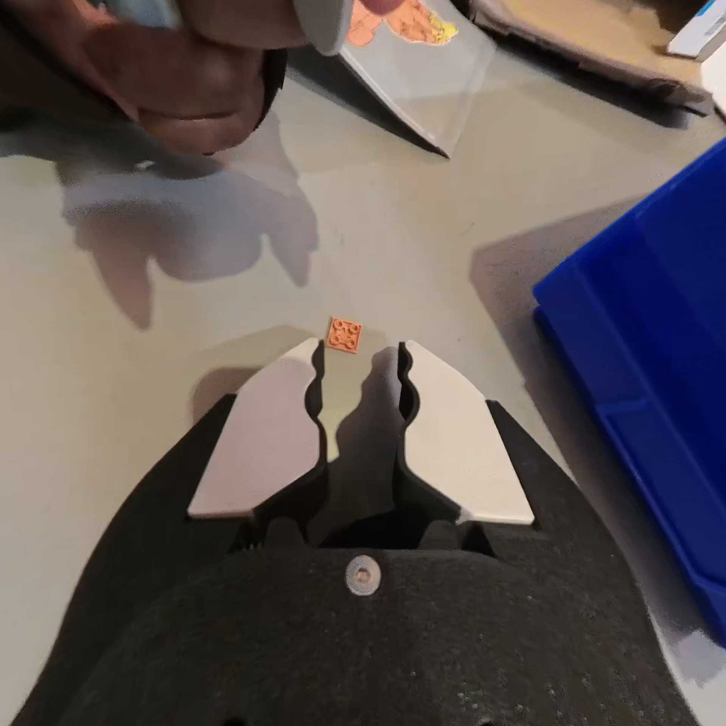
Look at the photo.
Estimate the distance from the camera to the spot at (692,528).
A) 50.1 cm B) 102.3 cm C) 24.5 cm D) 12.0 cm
D
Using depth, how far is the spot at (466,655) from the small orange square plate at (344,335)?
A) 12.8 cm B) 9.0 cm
A
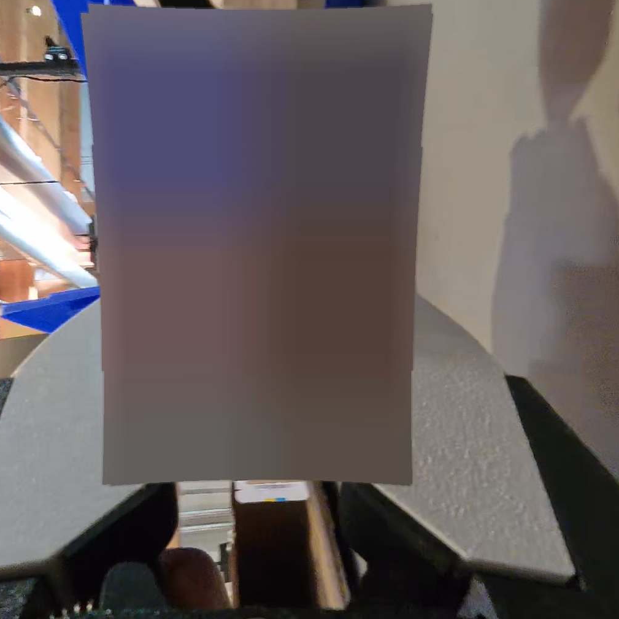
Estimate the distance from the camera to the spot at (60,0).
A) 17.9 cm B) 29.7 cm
B
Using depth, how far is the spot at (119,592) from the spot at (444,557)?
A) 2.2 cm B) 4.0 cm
B
